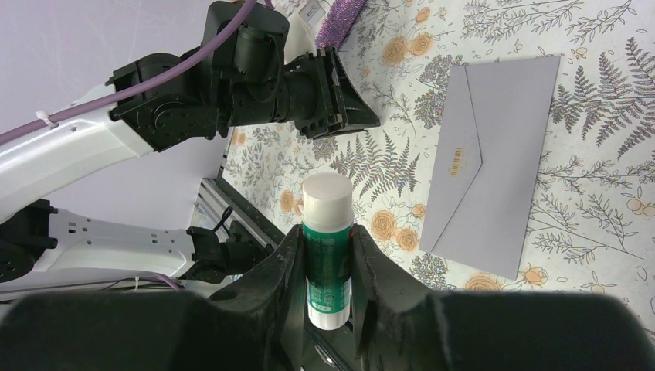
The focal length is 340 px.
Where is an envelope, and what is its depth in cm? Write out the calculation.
Location: (487, 154)
Opposite edges: (464, 264), (505, 61)
Span in pixels = sqrt((505 - 464)^2 + (264 - 61)^2) = 207 px
Physical span: about 22.1 cm
Depth = focal length * physical span / span in pixels = 340 * 22.1 / 207 = 36.3 cm
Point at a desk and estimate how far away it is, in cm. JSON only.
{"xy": [588, 256], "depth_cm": 28.8}
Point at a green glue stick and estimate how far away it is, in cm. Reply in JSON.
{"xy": [327, 267], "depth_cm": 12.8}
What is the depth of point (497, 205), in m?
0.344
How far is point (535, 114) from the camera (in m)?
0.325
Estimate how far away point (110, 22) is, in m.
0.620
